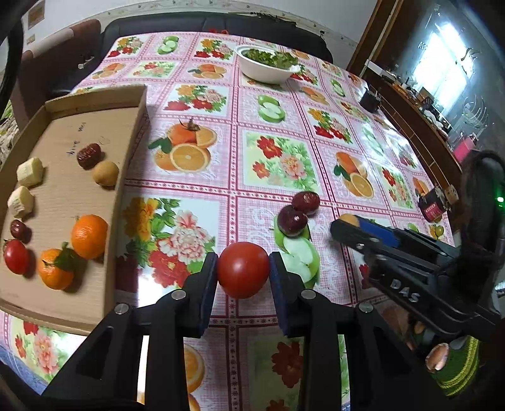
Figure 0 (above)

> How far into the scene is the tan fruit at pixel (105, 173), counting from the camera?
0.150 meters
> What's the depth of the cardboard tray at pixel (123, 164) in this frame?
0.142 meters
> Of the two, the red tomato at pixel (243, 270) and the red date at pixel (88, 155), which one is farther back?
the red date
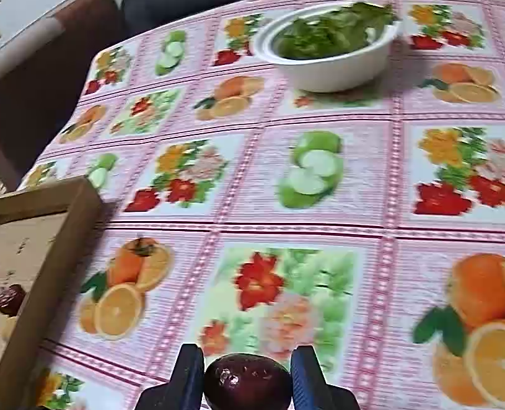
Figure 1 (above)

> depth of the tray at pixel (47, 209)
0.375 meters
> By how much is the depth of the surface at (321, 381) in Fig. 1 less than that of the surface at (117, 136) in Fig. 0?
0.105 meters
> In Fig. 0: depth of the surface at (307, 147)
0.269 meters
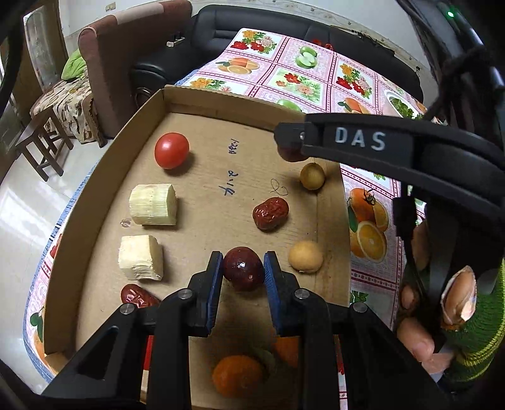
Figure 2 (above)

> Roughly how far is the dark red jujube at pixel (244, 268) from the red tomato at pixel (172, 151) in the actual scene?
0.115 meters
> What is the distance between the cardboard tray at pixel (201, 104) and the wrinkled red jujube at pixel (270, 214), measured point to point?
0.157 meters
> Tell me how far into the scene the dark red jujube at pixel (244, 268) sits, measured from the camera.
0.111 meters
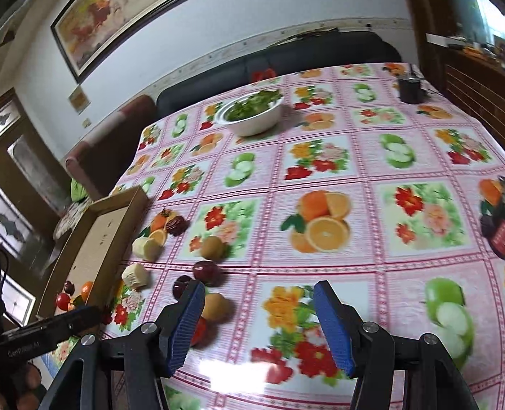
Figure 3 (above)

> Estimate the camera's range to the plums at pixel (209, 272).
0.213 meters
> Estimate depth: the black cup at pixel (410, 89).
0.329 meters
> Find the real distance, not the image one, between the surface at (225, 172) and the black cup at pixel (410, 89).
0.421 meters
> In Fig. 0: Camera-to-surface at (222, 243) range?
0.168 meters
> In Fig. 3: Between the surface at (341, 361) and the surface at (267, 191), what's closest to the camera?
the surface at (341, 361)
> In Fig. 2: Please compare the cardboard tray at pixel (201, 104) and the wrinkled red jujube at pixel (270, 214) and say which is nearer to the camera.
the wrinkled red jujube
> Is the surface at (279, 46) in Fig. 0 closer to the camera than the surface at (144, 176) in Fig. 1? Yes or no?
no
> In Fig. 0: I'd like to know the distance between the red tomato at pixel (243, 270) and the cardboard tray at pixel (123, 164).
0.131 meters
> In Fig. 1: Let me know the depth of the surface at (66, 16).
1.442 meters
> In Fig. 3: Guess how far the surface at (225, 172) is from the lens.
0.377 meters
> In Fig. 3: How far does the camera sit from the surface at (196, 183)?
0.386 meters
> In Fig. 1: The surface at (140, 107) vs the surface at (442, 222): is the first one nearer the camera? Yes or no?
no
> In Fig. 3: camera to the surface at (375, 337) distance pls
0.061 meters
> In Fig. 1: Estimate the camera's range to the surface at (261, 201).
0.286 meters
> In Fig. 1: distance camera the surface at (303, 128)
0.331 meters
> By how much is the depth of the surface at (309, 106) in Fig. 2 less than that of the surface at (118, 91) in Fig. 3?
1.456 meters
